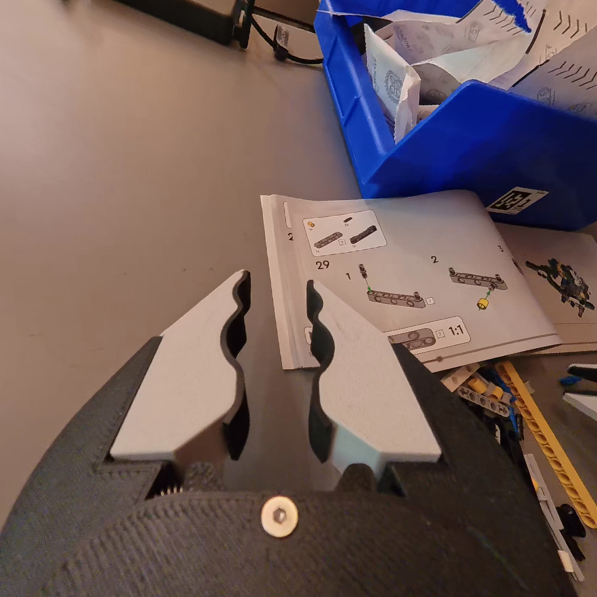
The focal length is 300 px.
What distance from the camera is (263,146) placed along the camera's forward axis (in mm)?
244

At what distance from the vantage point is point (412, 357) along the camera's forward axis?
90mm

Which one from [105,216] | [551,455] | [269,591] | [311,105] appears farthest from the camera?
[311,105]

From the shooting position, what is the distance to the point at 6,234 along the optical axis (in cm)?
15.0

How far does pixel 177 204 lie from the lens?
193 millimetres

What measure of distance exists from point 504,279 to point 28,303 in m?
0.275

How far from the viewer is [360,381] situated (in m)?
0.080

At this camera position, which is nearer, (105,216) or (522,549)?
(522,549)

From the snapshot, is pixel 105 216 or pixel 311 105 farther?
pixel 311 105

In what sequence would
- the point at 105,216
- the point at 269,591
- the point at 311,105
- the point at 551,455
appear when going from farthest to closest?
the point at 311,105 > the point at 551,455 > the point at 105,216 > the point at 269,591

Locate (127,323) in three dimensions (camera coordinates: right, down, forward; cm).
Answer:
(-8.7, 1.3, 15.1)

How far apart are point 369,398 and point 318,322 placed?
0.113 ft

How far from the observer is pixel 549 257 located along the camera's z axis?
0.302 metres

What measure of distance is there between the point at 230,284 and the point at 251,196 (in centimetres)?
11.6

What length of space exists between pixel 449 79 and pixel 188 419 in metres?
0.283

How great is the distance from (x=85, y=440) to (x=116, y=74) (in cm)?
26.9

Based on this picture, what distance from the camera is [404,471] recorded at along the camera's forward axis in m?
0.061

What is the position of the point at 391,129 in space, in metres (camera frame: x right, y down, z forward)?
(0.069, -0.127, 0.238)

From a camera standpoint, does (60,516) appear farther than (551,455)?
No

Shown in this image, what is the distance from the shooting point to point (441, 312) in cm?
19.6

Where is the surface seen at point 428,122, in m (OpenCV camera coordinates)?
(0.072, -0.097, 0.177)

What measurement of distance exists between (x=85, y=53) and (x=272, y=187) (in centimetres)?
17.0

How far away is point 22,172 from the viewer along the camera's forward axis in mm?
167
